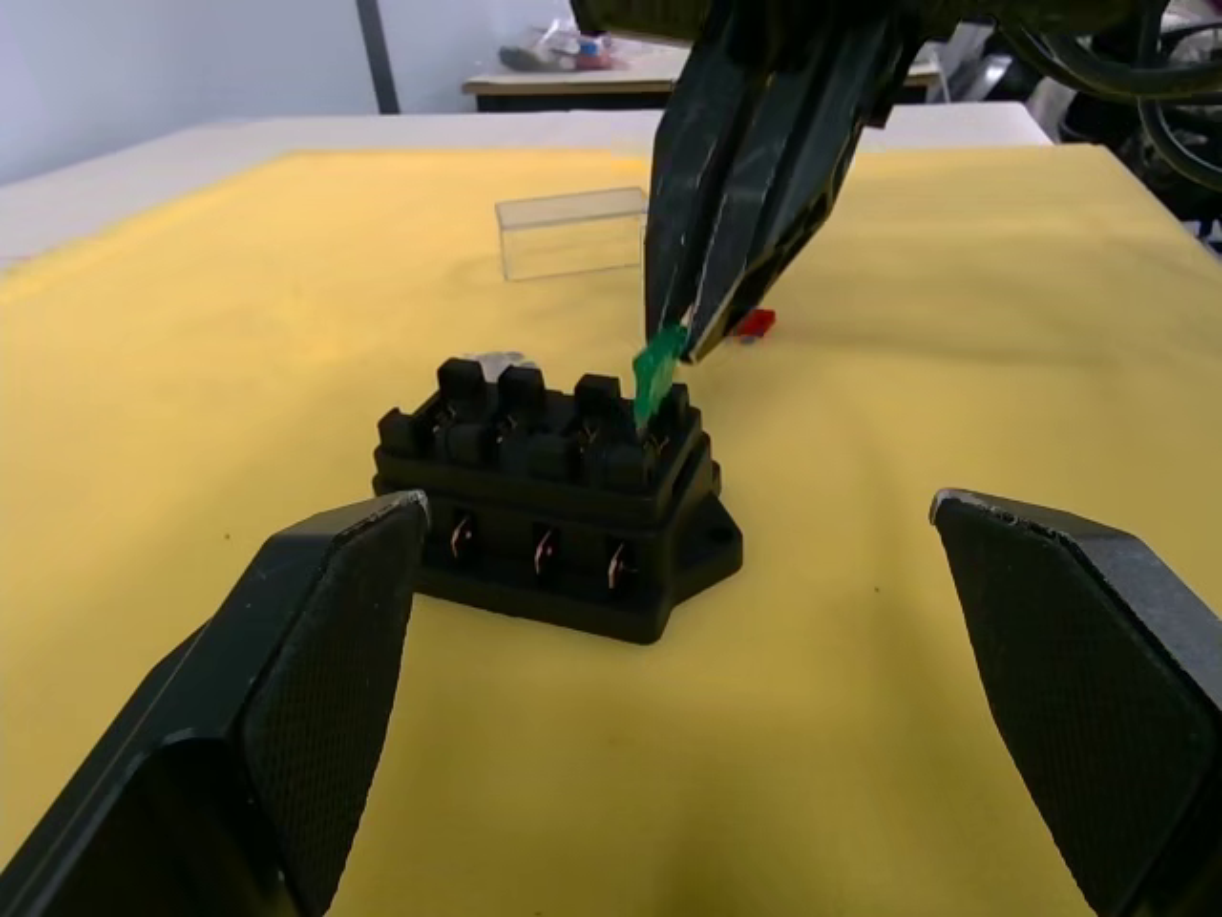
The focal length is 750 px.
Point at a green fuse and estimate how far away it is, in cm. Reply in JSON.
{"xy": [655, 363], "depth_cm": 13.5}
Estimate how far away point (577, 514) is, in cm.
13.7
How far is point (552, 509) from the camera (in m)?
0.139
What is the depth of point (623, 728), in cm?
12.7
